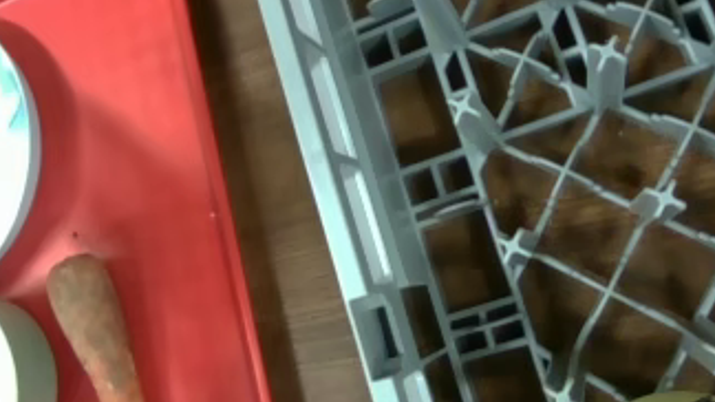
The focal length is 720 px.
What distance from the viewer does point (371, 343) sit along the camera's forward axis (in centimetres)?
26.4

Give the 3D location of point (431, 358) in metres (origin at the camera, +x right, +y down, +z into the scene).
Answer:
(0.031, 0.067, 0.308)

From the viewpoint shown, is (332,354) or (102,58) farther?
(102,58)

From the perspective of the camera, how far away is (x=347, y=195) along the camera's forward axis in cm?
27.5

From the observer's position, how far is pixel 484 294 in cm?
34.0

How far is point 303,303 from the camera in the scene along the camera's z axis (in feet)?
1.215

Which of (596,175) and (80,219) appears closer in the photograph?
(596,175)

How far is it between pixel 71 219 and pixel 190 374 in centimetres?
11.8

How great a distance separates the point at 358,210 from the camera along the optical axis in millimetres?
279

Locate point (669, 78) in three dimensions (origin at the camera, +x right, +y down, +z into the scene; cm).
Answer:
(13.7, -5.4, 31.4)

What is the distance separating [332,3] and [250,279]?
14.9 centimetres

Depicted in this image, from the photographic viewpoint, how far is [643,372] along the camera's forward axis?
1.038 ft

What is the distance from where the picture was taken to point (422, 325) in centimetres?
33.0

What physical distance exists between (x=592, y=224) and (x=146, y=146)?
0.243 m

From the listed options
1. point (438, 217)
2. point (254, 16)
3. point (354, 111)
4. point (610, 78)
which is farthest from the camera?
point (254, 16)

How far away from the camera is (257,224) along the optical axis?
15.05 inches

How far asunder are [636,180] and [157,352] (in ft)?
0.856
